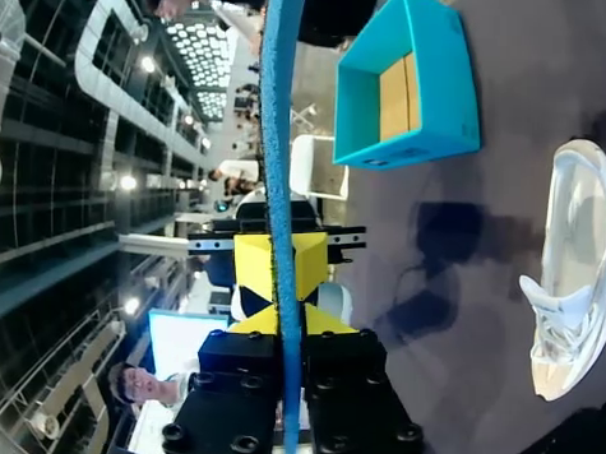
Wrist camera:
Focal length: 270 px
Are the camera and the point at x=435, y=209 separated by more than 0.36 m?
1) Yes
2) No

1)

Nearer to camera: the point at x=133, y=37, or the point at x=199, y=207?
1) the point at x=199, y=207
2) the point at x=133, y=37

2)

Say the depth of the point at x=500, y=218.
1) 0.33 m
2) 0.53 m
3) 0.20 m

1)

Which of the point at x=151, y=208 and the point at x=320, y=130 is at the greater distance from the camera?
1) the point at x=151, y=208
2) the point at x=320, y=130

1)

Tell me the distance from the viewpoint to the point at x=440, y=184.
1) 0.68 m
2) 0.47 m
3) 0.33 m

2)

What distance separates the point at x=440, y=184 from the point at x=151, y=208?
1) 14.72 m
2) 7.85 m

2)

how far away is the point at x=133, y=37 from the point at x=320, y=130
1) 5.19 m
2) 1.35 m
3) 0.69 m
4) 2.64 m

1)

